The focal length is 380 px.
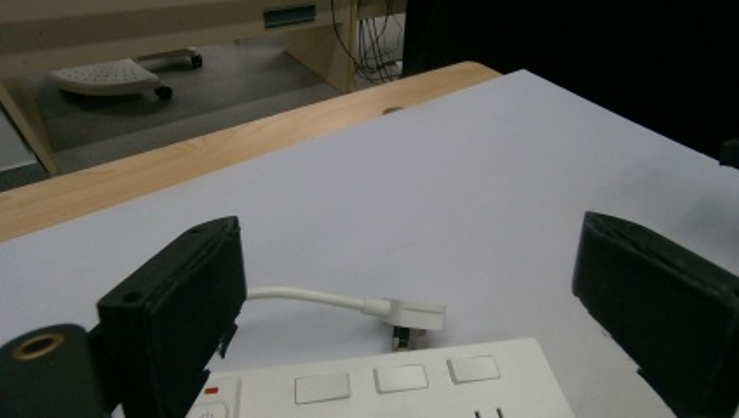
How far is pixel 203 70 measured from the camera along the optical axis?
1826 millimetres

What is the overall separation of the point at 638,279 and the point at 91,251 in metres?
0.339

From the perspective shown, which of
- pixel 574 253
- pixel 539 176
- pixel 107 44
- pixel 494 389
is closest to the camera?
pixel 494 389

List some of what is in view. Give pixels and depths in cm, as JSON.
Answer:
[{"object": "white plug", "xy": [417, 316], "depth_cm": 23.3}]

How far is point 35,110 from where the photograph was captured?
141.3cm

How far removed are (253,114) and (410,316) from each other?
59.01 inches

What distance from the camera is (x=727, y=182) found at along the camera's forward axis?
43.0 centimetres

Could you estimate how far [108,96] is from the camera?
1.576 m

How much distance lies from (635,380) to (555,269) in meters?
0.094

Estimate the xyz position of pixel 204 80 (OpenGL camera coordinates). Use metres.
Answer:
(-0.760, 0.593, -1.749)

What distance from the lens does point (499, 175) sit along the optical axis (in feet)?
1.315

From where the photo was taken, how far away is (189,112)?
1.541 m

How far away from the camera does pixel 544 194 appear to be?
0.385 m

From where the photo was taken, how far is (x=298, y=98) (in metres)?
1.699

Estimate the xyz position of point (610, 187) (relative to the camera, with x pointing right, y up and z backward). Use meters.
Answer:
(0.261, 0.023, -0.403)

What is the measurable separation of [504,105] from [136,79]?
152.2cm

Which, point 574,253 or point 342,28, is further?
point 342,28

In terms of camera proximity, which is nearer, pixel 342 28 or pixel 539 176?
pixel 539 176
